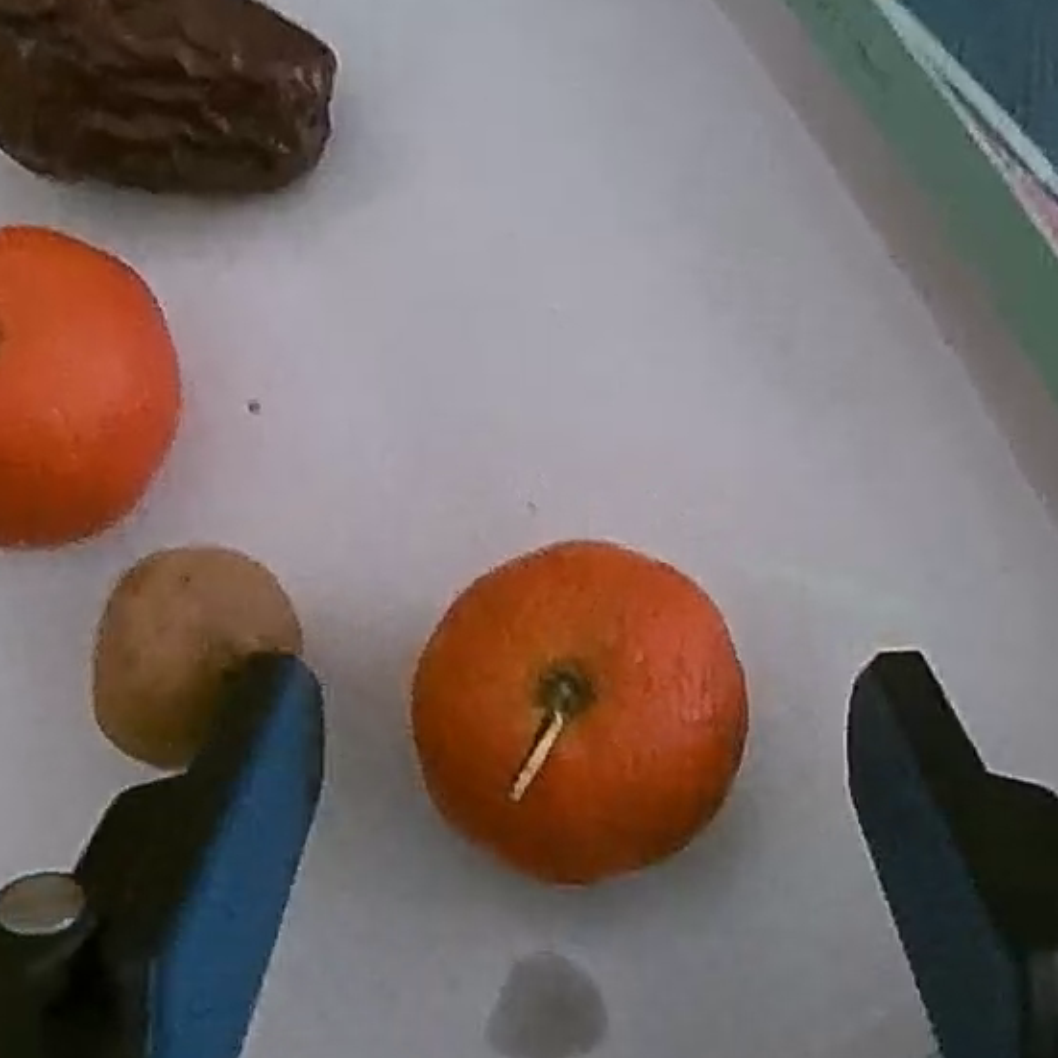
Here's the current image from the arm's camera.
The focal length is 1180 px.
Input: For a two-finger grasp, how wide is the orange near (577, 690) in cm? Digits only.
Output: 3.4
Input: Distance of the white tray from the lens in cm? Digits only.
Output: 15.4
